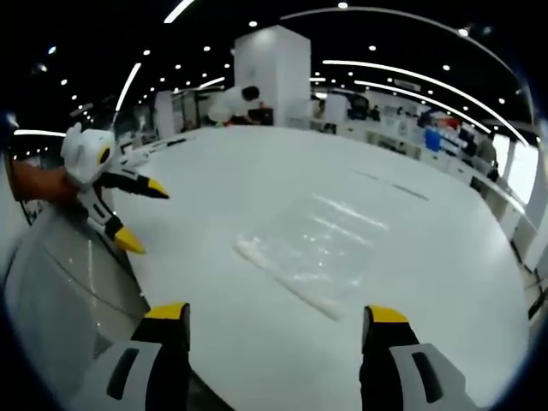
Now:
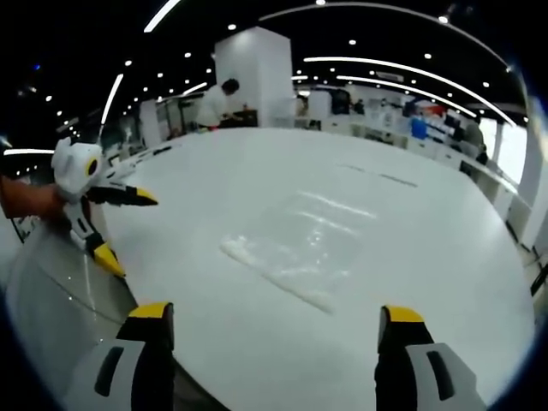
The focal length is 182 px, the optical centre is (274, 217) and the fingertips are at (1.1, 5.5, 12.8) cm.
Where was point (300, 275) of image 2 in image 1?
[311, 281]
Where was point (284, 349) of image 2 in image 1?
[292, 354]
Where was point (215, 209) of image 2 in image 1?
[229, 207]
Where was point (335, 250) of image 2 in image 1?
[345, 258]
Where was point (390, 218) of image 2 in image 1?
[400, 229]
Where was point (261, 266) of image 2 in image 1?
[273, 269]
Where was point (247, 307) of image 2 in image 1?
[259, 310]
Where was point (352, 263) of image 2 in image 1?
[361, 272]
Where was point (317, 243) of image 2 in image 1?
[328, 249]
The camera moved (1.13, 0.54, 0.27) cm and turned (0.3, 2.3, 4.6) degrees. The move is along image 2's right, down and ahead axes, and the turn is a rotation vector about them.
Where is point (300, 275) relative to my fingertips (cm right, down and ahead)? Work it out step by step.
Same point in image 1: (311, 281)
Lens distortion: small
Without the rotation = (311, 281) rotated by (-0.3, -2.3, -4.6) degrees = (309, 279)
Parallax in x = 309 - 300 = 9 px, too small to triangulate
Estimated depth ~ 20.4 cm
Right of the camera ~ 3.0 cm
Down from the camera ~ 6.8 cm
Offset = (right, down, depth) - fingertips = (3.0, 6.8, 20.4) - (1.1, 5.5, 12.8) = (1.9, 1.3, 7.6) cm
Would closing now pinch that exact spot? no
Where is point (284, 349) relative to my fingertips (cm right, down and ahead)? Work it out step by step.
Same point in image 1: (292, 354)
Lens distortion: too large to triangulate
Estimated depth ~ 13.3 cm
Right of the camera ~ 0.9 cm
Down from the camera ~ 12.0 cm
Offset = (right, down, depth) - fingertips = (0.9, 12.0, 13.3) - (1.1, 5.5, 12.8) = (-0.2, 6.5, 0.5) cm
Would closing now pinch that exact spot? no
